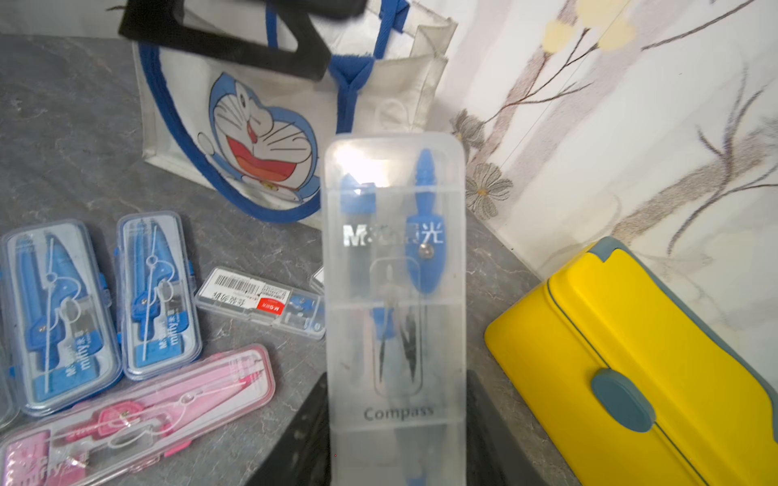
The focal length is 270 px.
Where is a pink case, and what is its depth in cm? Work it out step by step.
Position in the image: (139, 416)
Opposite edges: (123, 389), (151, 464)
Size in the image = sqrt((151 - 123)^2 + (464 - 389)^2) = 80 px
Real size ≈ 5.6 cm
Depth = focal length * real size / size in the image = 270 * 5.6 / 80 = 18.9 cm
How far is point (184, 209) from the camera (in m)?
0.324
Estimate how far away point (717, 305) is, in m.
0.361
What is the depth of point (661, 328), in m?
0.261
